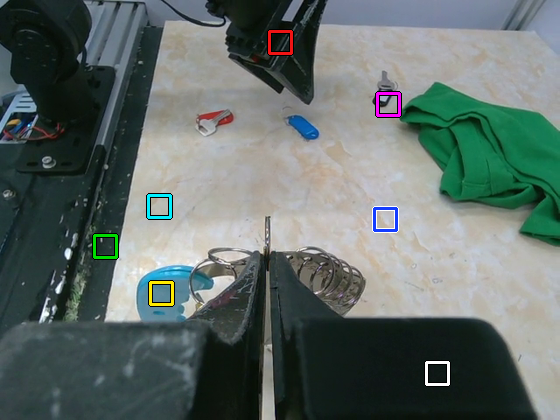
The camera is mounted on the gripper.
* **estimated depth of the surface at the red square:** 33.3 centimeters
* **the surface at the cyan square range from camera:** 36.4 centimeters
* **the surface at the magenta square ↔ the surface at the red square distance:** 22.5 centimeters
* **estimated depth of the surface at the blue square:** 37.5 centimeters
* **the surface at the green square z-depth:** 34.8 centimeters
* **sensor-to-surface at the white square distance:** 3.1 centimeters
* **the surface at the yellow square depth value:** 18.4 centimeters
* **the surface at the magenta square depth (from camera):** 49.4 centimeters
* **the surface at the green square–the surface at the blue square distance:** 29.6 centimeters
